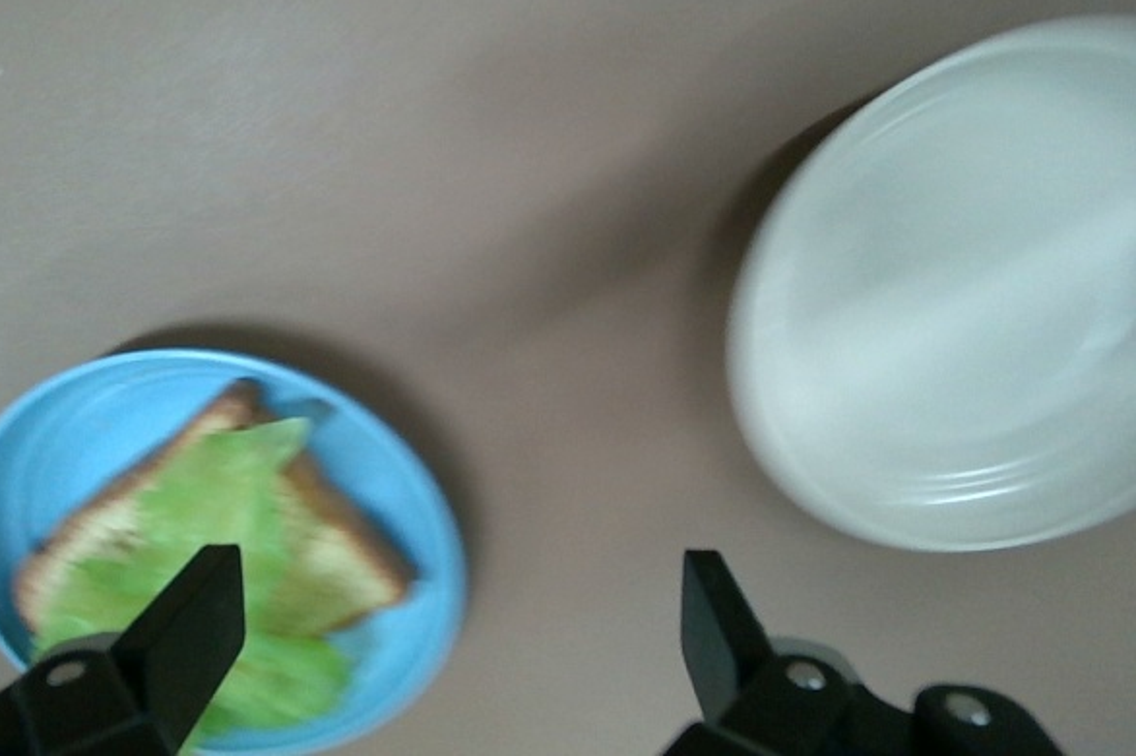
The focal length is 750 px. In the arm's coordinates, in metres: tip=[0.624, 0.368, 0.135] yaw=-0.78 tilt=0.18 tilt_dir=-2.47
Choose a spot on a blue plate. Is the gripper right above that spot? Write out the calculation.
Blue plate: at (99, 415)
Going straight down, the gripper lands at: (496, 344)
Gap right in the picture ≈ -0.156 m
Gap up in the picture ≈ -0.025 m
Picture right, in the arm's axes = (cos(yaw), sin(yaw)) = (cos(-0.78), sin(-0.78)) = (0.711, -0.703)
Picture up, in the arm's axes = (-sin(yaw), cos(yaw)) = (0.703, 0.711)
Move = gap right · picture right + gap up · picture up = -0.156 · (0.711, -0.703) + (-0.025) · (0.703, 0.711) = (-0.128, 0.092) m
New position = tip + move = (0.624, 0.368) + (-0.128, 0.092) = (0.496, 0.460) m
Length of the move = √((-0.128)² + 0.092²) = 0.158 m
Lined up (within 0.02 m)? 0.158 ≥ 0.02, so no
